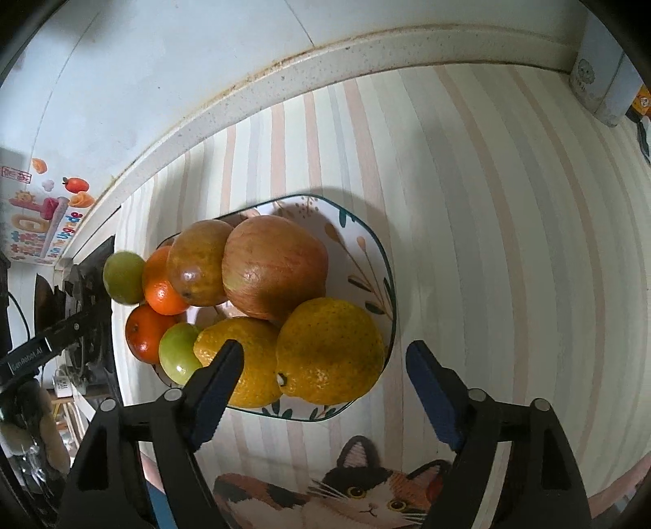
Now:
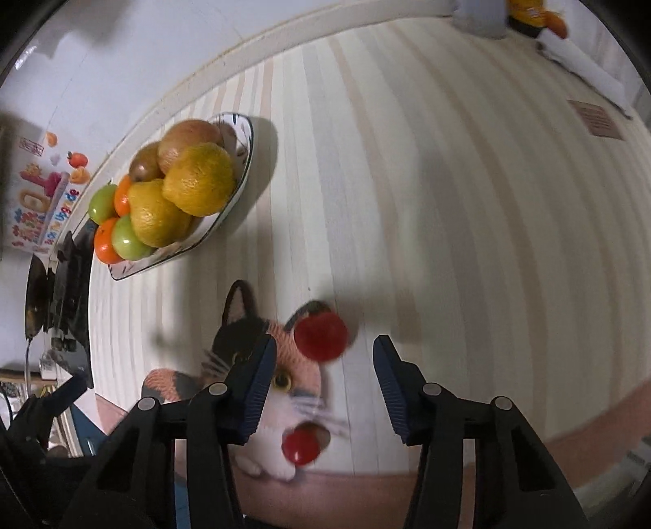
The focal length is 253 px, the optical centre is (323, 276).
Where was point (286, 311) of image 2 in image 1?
[412, 465]
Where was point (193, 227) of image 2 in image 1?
hidden
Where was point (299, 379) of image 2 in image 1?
[413, 504]
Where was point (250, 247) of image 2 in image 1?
[374, 408]
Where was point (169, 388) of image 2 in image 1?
[259, 492]
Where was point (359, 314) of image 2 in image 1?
hidden
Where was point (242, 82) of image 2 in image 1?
[314, 112]
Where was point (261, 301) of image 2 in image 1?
[386, 456]
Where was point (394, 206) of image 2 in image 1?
[525, 386]
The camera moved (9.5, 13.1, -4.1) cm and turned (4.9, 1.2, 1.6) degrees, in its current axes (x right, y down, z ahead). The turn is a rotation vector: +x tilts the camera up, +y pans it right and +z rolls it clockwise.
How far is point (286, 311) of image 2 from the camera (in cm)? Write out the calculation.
Same point in image 1: (412, 465)
Lens distortion: too large to triangulate
Depth ≈ 17.4 cm
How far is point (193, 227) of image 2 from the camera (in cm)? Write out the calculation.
Same point in image 1: hidden, so can't triangulate
Depth ≈ 21.2 cm
